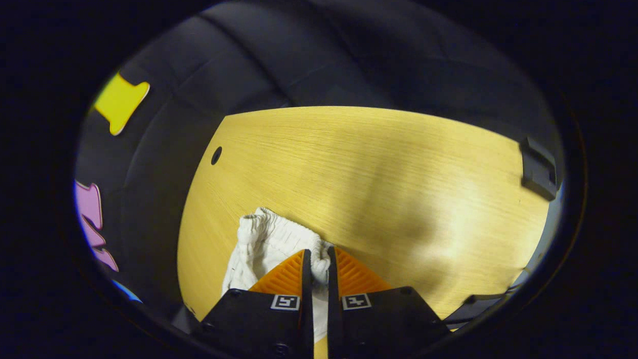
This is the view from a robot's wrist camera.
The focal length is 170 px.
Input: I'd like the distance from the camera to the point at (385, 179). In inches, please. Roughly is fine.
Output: It's about 6 in away.
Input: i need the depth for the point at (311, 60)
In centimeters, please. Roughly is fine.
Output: The camera is 37 cm from the point at (311, 60).
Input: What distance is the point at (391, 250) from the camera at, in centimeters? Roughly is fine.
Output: Somewhere near 12 cm.
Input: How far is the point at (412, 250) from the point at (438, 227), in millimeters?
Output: Roughly 32 mm in a straight line.
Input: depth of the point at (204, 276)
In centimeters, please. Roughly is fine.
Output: 25 cm from the camera.
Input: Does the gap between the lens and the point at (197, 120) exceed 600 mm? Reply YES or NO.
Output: NO
